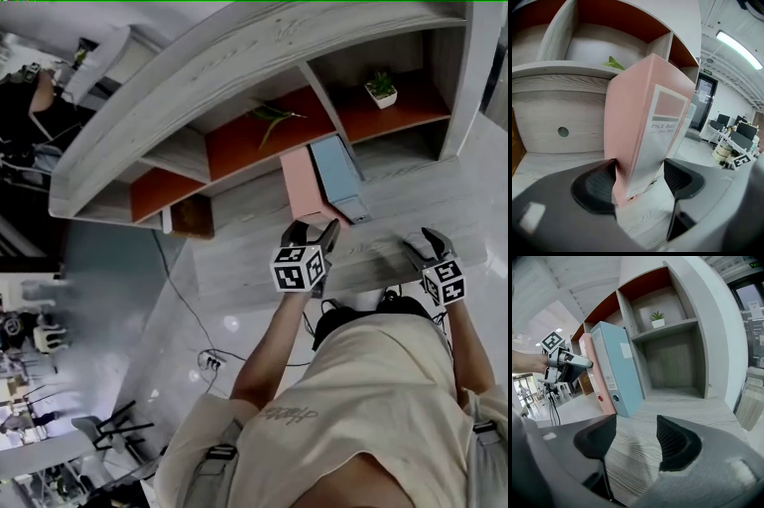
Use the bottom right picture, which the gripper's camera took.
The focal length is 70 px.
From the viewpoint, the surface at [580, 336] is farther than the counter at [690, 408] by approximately 300 millimetres.
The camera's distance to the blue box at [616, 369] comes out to 205 millimetres.
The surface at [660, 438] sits 80 millimetres from the camera.
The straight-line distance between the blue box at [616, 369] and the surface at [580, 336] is 675 millimetres.
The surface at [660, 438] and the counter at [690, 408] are 193 millimetres apart.
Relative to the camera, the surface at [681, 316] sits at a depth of 249 millimetres.
